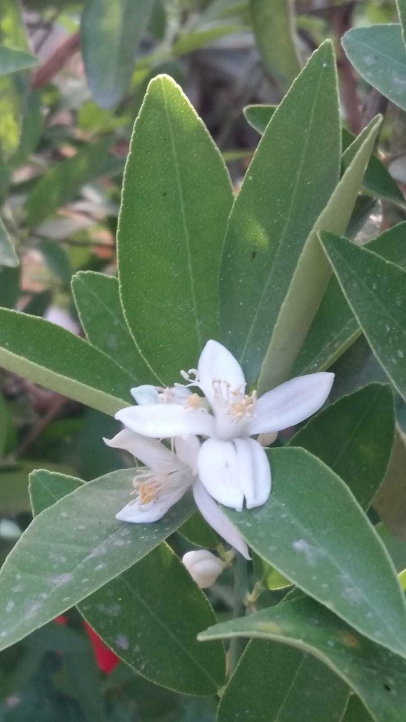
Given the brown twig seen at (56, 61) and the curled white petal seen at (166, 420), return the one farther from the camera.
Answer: the brown twig
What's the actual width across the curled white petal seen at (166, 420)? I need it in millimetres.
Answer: Roughly 5 millimetres.
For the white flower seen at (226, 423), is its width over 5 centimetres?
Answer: no
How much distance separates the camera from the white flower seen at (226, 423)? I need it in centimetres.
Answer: It's 19 centimetres away.
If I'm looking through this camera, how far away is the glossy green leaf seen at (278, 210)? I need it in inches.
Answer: Roughly 8 inches from the viewpoint.
